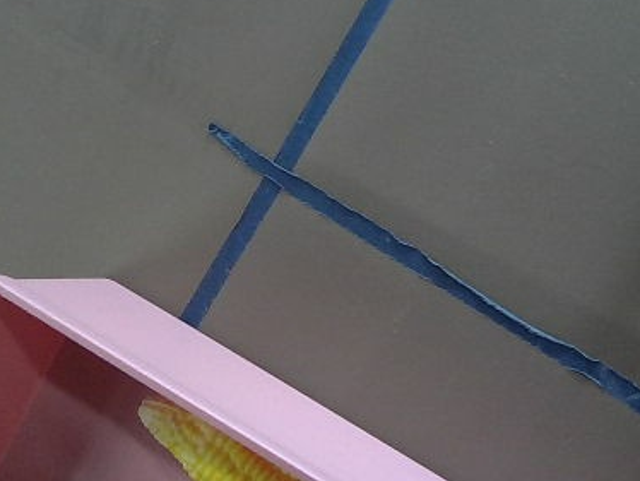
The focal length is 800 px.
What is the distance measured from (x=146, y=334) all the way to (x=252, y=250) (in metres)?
0.07

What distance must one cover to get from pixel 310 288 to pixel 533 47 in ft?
0.47

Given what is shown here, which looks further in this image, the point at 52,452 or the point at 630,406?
the point at 52,452

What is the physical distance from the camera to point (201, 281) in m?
0.37

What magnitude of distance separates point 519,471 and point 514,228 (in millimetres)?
106

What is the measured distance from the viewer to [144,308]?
35.9 centimetres

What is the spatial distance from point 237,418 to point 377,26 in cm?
18.3

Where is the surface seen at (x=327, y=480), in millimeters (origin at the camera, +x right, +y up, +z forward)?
(2, -81, 274)

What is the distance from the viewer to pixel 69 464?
0.39 metres

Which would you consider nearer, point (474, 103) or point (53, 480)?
point (474, 103)

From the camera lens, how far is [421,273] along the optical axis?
0.36 meters

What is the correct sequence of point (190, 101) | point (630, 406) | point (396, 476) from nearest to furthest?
point (396, 476) < point (630, 406) < point (190, 101)

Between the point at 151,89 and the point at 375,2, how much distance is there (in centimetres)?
11.2

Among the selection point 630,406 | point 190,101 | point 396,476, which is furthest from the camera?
point 190,101

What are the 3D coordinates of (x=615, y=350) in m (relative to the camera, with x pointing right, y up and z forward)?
(0.125, -0.046, 0.345)

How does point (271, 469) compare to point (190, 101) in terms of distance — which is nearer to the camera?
point (271, 469)

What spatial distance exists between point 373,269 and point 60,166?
6.30 inches

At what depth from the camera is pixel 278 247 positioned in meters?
0.37

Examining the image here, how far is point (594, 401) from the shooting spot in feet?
1.14

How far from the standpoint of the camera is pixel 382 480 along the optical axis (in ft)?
1.02

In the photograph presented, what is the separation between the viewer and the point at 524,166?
1.140 feet

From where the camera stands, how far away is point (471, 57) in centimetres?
34.9

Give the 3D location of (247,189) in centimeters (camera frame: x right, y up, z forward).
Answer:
(-3.4, 2.4, 36.8)
